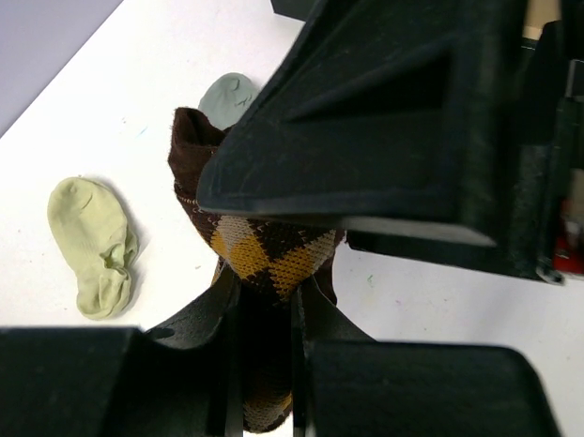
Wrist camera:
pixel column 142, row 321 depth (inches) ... 13.8
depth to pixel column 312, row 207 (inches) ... 2.6
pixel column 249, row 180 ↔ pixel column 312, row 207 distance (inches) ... 1.0
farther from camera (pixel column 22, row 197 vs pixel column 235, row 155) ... pixel column 22, row 197
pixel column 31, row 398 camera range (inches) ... 1.2
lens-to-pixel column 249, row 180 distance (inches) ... 3.4
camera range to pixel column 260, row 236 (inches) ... 4.3
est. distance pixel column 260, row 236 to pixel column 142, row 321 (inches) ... 11.5
